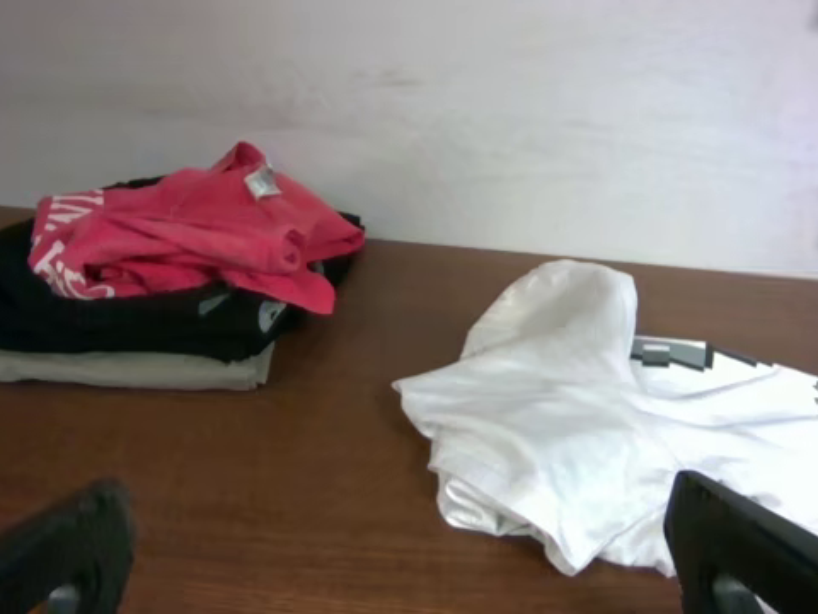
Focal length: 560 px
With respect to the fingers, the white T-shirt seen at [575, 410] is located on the right.
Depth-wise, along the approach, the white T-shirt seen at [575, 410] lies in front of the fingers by 198 mm.
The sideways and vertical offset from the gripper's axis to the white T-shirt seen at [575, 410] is 102 mm to the right and 126 mm down.
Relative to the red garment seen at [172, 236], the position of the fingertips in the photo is lower.
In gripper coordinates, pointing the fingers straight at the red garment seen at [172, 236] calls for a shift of 167 mm to the left and 56 mm down.
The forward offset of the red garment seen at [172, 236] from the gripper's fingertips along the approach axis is 311 mm.
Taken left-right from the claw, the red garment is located 167 mm to the left.
